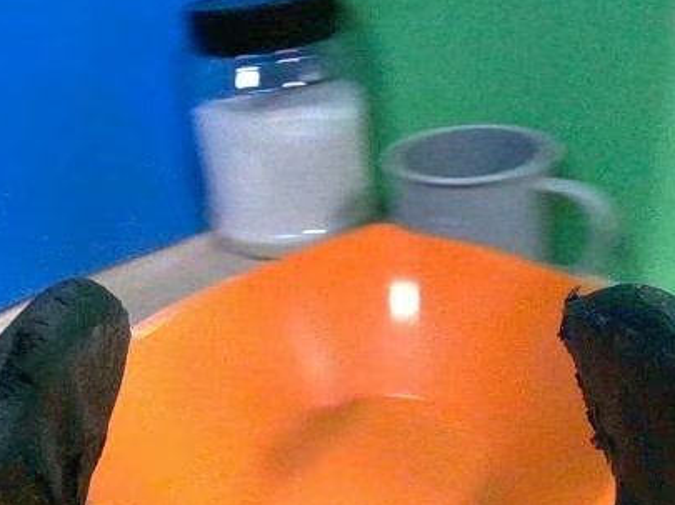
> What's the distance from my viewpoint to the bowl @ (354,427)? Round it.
Somewhere near 29 cm.
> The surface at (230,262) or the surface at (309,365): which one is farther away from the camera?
The surface at (230,262) is the more distant one.
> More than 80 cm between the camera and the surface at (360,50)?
nope
